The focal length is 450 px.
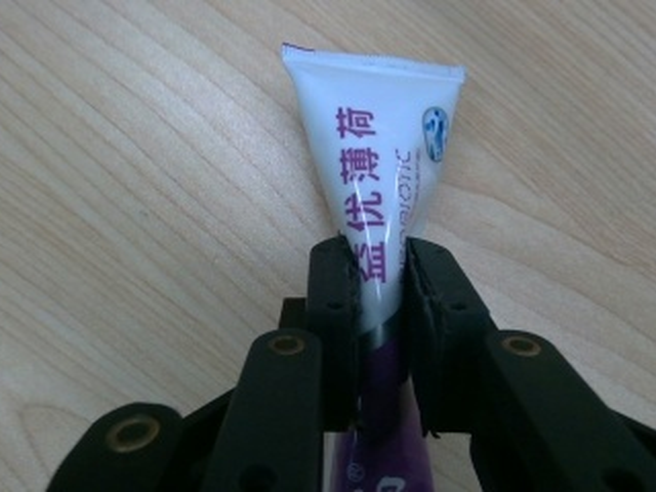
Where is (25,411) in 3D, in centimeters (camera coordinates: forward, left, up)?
(11.8, 7.9, -4.3)

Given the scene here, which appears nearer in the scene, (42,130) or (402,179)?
(402,179)

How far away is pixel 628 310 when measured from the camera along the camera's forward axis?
0.122 m

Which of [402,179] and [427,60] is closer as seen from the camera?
[402,179]

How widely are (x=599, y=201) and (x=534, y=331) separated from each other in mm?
42

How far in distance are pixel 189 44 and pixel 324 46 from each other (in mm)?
39

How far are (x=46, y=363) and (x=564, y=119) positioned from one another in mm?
160

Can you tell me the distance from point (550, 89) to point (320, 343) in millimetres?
108

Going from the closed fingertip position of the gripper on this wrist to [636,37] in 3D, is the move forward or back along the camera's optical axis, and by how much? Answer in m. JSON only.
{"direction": "forward", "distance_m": 0.019}

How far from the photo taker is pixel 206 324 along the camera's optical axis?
121mm

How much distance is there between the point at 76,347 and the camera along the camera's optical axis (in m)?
0.120

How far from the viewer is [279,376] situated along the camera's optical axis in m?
0.063

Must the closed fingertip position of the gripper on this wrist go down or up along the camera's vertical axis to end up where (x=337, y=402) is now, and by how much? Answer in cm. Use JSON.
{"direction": "down", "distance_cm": 2.1}

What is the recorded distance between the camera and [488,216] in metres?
0.125

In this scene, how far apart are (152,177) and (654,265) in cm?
14.4

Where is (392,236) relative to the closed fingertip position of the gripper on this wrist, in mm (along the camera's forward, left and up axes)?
(-25, -1, 8)

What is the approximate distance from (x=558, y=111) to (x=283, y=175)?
8.2cm

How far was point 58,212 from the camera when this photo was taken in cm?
12.4

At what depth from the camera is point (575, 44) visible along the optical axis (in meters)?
0.131

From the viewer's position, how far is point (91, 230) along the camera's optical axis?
12.4 cm

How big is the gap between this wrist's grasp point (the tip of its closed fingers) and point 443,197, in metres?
0.032

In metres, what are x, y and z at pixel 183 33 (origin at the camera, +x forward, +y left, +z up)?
(0.131, 0.042, 0.062)

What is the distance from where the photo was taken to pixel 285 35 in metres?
0.131

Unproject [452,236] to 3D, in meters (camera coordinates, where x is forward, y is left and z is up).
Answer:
(0.124, -0.035, 0.003)

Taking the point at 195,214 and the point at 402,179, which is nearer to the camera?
the point at 402,179
